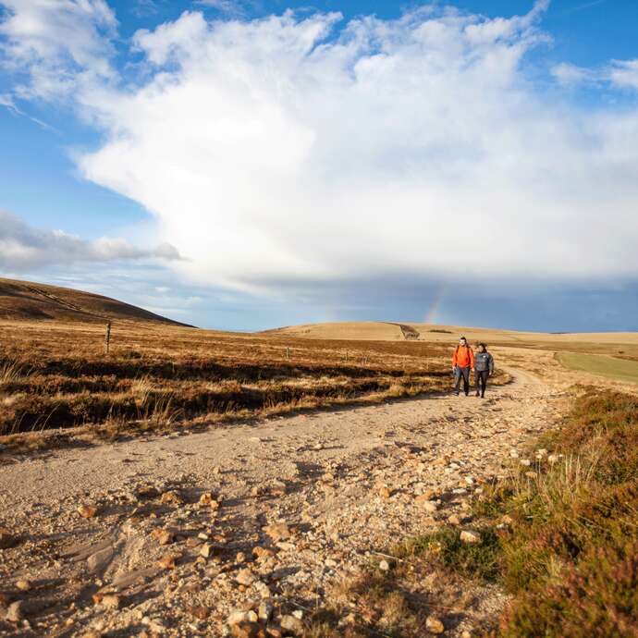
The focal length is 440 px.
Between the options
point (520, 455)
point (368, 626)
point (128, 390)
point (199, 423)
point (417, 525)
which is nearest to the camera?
point (368, 626)

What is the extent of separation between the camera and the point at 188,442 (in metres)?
9.71

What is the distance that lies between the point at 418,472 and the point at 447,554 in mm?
3268

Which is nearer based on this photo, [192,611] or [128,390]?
[192,611]

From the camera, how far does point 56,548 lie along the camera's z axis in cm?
476

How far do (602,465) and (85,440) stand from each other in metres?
9.76

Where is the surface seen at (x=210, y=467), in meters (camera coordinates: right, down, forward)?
(-1.96, 2.68, 7.91)

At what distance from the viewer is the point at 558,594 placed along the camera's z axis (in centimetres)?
370

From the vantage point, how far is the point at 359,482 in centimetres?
750

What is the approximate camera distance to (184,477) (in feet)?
23.9

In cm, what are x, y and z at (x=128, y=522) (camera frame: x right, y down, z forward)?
(-238, 255, 548)

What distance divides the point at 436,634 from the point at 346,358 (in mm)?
40839

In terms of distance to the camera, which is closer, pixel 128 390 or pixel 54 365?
pixel 128 390

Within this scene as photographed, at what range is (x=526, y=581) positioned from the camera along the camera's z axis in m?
4.25

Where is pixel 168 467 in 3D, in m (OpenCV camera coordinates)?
(-2.66, 2.63, 7.76)

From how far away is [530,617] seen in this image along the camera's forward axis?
139 inches

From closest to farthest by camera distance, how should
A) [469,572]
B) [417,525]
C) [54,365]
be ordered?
[469,572] < [417,525] < [54,365]

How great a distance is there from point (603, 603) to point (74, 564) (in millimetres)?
4881

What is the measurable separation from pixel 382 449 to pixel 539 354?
79.4 meters

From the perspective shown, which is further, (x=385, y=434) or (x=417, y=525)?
(x=385, y=434)

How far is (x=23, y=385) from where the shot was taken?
525 inches

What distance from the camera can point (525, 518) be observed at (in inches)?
225

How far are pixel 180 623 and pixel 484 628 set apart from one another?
258cm
